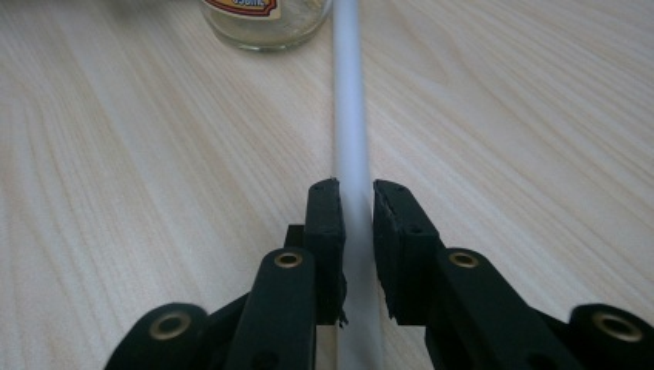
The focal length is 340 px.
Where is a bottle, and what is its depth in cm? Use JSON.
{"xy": [258, 25], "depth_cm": 14.0}
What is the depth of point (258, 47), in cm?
15.0
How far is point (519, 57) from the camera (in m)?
0.165
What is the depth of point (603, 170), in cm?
13.4
